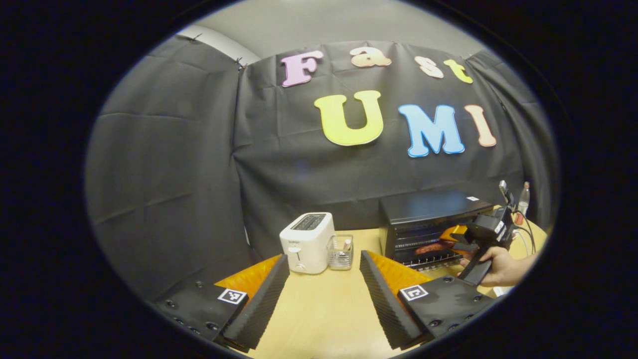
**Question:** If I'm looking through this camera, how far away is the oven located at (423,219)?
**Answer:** I'd estimate 33.4 centimeters.

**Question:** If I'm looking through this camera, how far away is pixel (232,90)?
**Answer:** I'd estimate 75.5 centimeters.

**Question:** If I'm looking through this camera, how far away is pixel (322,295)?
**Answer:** I'd estimate 34.3 centimeters.

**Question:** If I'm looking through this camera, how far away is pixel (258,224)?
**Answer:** I'd estimate 84.4 centimeters.

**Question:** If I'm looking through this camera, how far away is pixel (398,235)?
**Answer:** I'd estimate 36.7 centimeters.

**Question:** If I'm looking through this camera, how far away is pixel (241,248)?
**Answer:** I'd estimate 71.4 centimeters.

